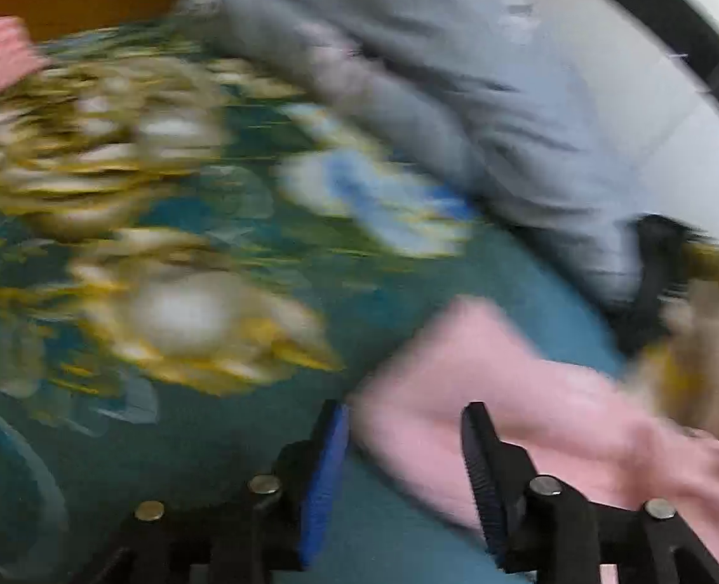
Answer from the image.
1. What is the depth value of the pink garment seen at (552,432)?
17.7 cm
2. distance the teal floral bedsheet seen at (140,254) and the pink garment seen at (552,432)
22.8 cm
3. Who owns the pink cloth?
Can't tell from the photo.
4. How far does the teal floral bedsheet seen at (140,254) lie from the point of view of this shot?
17.0 cm
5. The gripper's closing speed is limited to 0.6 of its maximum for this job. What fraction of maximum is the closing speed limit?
The closing speed is limited to 0.6 of its maximum.
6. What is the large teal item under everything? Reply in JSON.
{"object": "floral bedsheet or blanket"}
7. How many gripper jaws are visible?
Two gripper jaws are visible.
